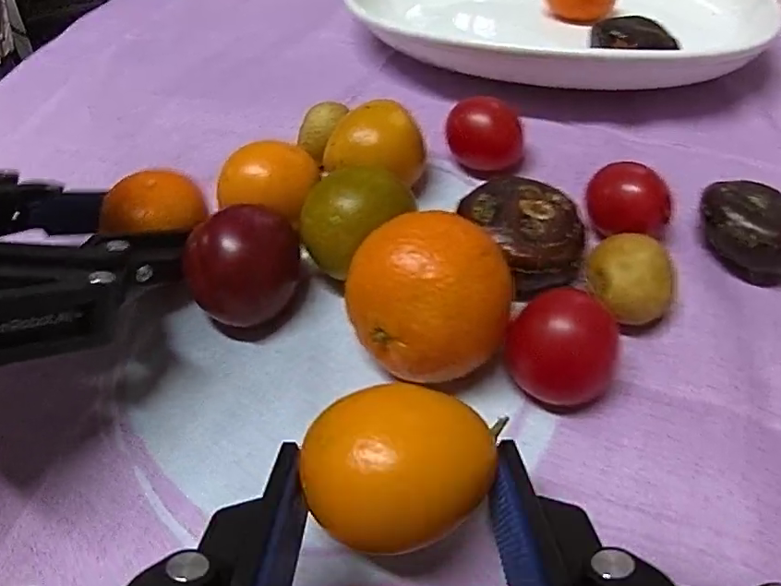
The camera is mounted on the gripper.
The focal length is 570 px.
Is the small orange fruit at [427, 293] more than 87 millimeters in width?
A. No B. Yes
A. No

how far the white plate at [458, 1] from the small orange fruit at [427, 293]
A. 565 millimeters B. 271 millimeters C. 130 millimeters D. 1177 millimeters
B. 271 millimeters

What is the distance between the camera and the small orange fruit at [427, 293]?
A. 137 millimeters B. 31 millimeters C. 65 millimeters
A. 137 millimeters

